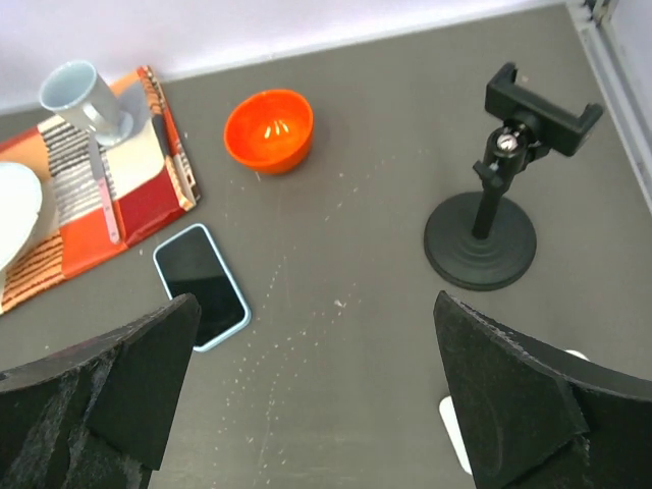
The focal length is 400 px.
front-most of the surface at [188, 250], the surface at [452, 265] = the surface at [452, 265]
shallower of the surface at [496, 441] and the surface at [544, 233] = the surface at [496, 441]
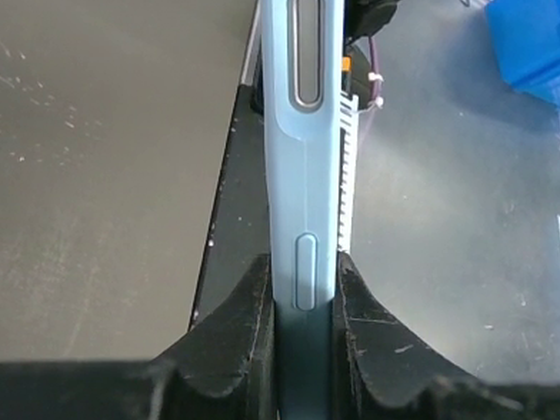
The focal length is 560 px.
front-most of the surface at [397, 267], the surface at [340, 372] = the surface at [340, 372]
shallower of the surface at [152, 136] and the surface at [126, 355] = the surface at [126, 355]
